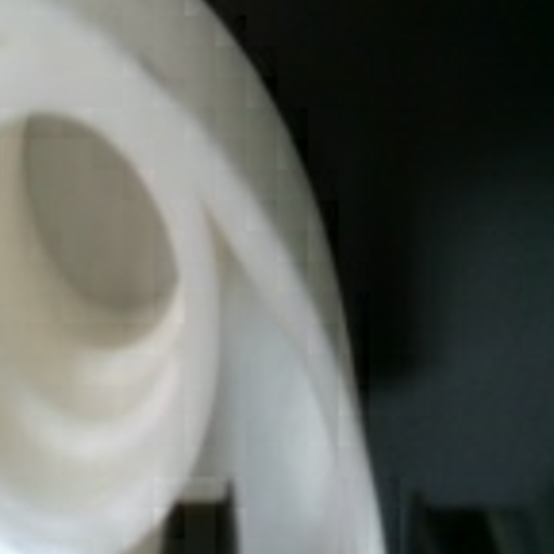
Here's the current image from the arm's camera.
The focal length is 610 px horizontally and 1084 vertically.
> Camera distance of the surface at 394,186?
90 mm
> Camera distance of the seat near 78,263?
86 mm
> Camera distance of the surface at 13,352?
74 mm
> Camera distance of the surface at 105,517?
67 mm
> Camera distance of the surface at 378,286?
93 mm
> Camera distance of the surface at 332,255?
92 mm
